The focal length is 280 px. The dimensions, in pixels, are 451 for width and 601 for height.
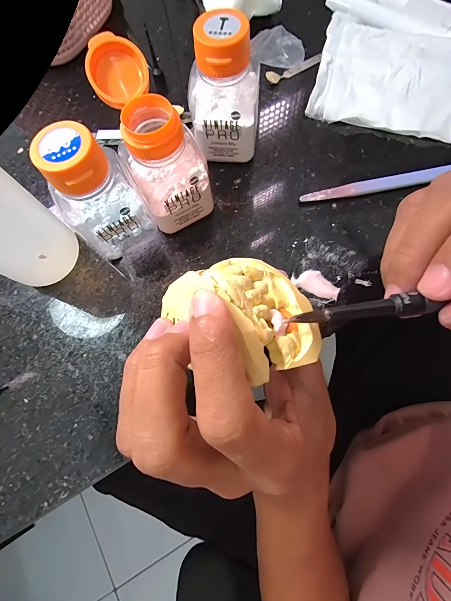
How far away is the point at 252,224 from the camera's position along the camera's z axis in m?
0.188

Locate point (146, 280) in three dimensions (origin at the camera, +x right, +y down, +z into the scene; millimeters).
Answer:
(-52, -13, 182)

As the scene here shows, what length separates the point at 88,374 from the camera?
6.53 inches

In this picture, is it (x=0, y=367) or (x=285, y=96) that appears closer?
(x=0, y=367)

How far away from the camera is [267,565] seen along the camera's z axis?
21.1 centimetres

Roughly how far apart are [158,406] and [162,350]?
0.017 meters

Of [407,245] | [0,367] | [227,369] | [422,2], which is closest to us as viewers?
[227,369]

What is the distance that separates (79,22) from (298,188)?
22.9 centimetres

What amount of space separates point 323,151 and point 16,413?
0.264 meters

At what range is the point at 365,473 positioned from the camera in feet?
1.033

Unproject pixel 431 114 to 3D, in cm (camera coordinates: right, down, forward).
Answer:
(14.8, -13.3, 19.9)

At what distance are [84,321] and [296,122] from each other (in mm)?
210

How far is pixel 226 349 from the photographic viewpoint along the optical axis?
86 millimetres

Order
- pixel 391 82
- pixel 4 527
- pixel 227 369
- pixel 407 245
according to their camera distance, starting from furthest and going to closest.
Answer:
pixel 391 82 > pixel 4 527 > pixel 407 245 > pixel 227 369

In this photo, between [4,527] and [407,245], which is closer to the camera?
[407,245]

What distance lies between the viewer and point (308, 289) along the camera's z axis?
17.3 centimetres

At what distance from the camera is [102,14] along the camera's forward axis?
0.793 ft

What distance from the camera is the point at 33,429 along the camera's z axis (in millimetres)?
159

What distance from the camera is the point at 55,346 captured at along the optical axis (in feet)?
0.564

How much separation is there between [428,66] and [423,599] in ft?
1.279

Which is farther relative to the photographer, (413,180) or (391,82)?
(391,82)

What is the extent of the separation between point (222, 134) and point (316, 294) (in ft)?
0.391

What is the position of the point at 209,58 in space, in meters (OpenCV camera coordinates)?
(-0.008, -0.125, 0.143)
